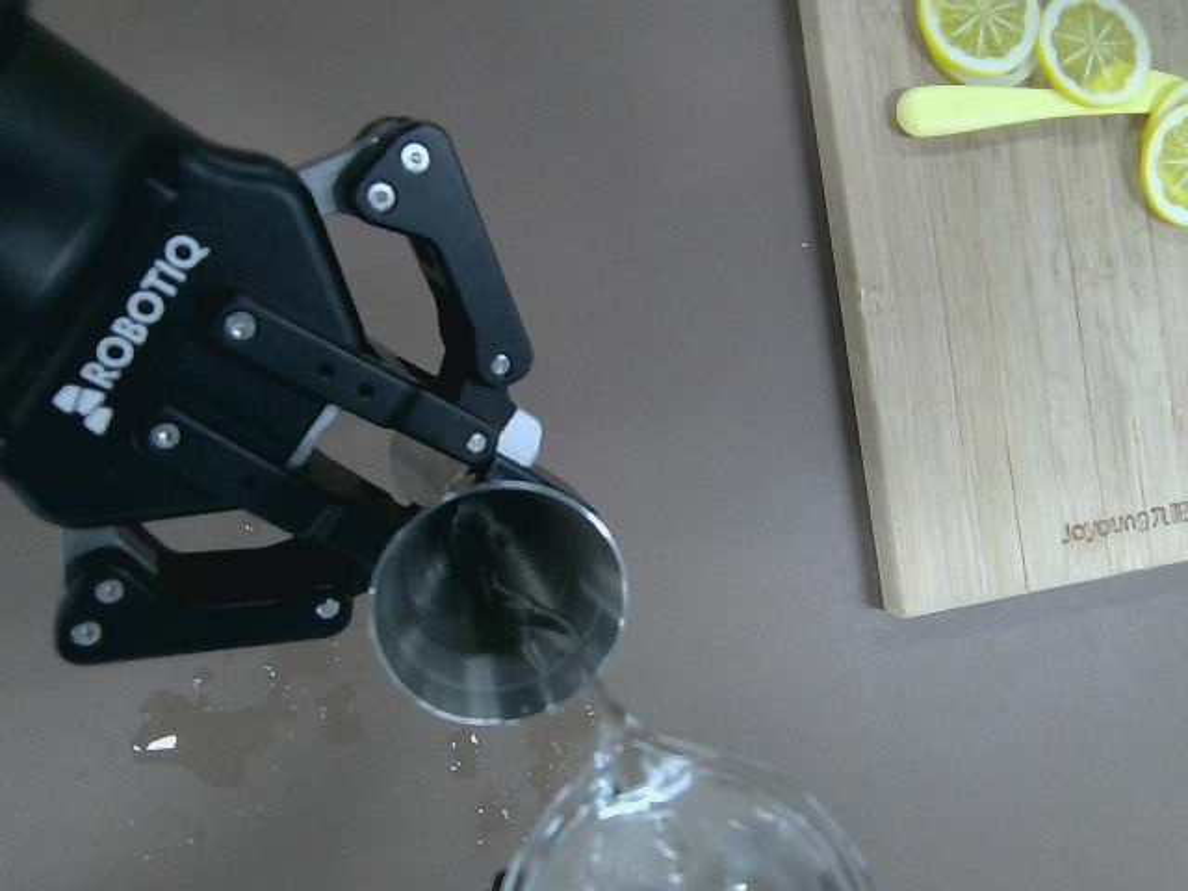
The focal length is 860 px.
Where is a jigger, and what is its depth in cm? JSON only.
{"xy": [502, 583], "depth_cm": 19.1}
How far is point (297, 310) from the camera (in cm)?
17.1
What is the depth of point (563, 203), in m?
0.376
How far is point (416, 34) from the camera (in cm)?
36.5
